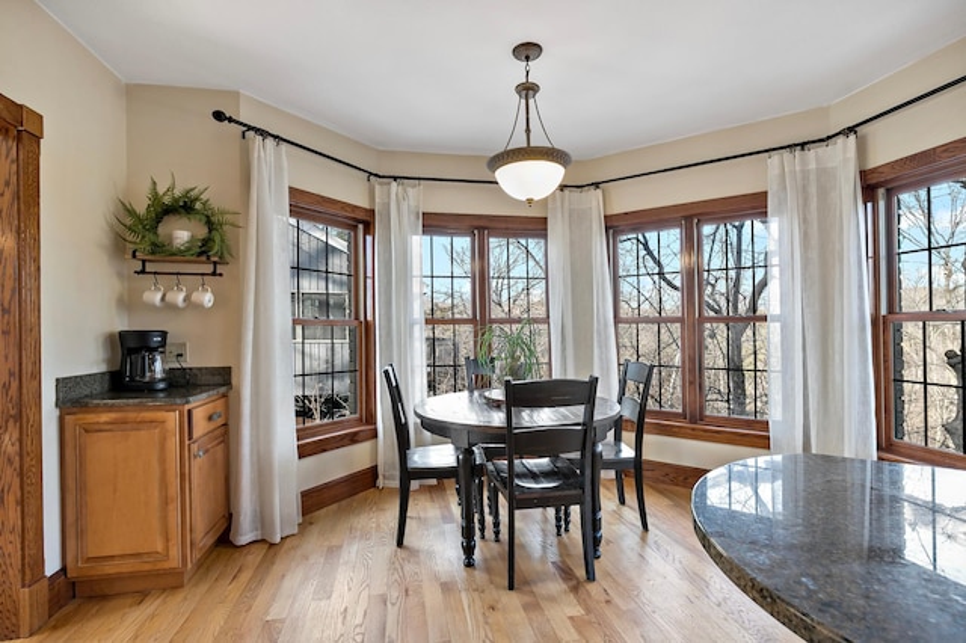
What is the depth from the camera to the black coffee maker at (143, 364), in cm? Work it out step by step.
Edge pixels: (143, 330), (143, 391)
Real span parallel to the image plane ~ 32.3 cm
Span in pixels = 391 - 330 = 61 px
Focal length ~ 490 px
Distance = focal length * real span / span in pixels = 490 * 32.3 / 61 = 259.5 cm
